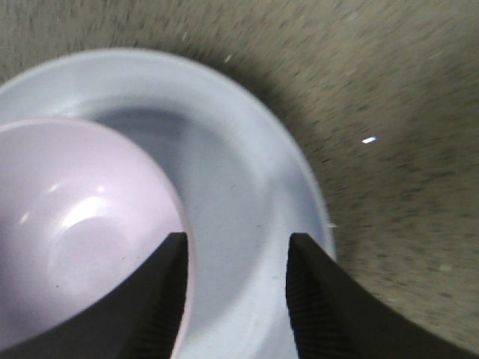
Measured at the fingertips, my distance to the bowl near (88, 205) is 11 cm.
